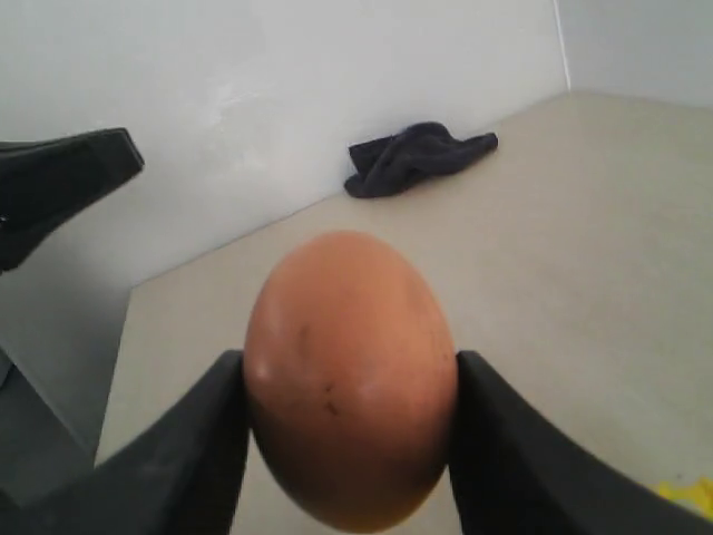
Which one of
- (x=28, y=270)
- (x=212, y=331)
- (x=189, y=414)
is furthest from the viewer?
(x=28, y=270)

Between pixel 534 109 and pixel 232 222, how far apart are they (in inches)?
19.48

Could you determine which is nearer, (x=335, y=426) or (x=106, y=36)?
(x=335, y=426)

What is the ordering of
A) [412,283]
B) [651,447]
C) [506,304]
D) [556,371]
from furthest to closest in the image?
1. [506,304]
2. [556,371]
3. [651,447]
4. [412,283]

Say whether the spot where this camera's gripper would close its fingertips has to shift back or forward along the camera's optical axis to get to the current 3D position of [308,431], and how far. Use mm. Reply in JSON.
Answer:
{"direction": "back", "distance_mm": 26}

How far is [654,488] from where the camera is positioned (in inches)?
10.70

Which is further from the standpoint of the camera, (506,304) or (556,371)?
(506,304)

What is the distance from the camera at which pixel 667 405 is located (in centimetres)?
31.2

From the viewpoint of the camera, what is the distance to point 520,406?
3.73 inches

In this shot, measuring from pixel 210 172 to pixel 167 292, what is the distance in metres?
0.168

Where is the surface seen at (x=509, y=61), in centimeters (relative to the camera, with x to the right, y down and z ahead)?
(22.7, -26.9, 81.3)

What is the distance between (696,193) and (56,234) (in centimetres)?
71.9

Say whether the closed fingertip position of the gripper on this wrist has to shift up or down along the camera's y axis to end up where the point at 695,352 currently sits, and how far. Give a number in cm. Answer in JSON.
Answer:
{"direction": "down", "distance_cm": 3.4}

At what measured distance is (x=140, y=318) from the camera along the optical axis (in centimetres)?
67.7

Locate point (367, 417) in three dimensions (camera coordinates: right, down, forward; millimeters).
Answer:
(2, 29, 92)

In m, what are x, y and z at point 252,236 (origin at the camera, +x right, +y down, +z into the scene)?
(-0.149, -0.011, 0.798)

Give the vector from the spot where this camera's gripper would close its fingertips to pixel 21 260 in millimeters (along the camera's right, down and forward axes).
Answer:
(-155, -25, 138)

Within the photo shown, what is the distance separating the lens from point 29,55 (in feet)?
2.030

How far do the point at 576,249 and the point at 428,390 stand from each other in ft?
1.398

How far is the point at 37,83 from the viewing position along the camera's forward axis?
63.3cm

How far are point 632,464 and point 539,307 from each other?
0.156m

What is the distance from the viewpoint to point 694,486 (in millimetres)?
265

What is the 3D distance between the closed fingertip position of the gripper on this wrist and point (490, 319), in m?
0.335

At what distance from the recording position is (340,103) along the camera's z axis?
757 millimetres

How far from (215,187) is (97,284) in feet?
0.675

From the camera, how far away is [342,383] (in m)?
0.093

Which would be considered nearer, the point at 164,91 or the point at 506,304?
the point at 506,304
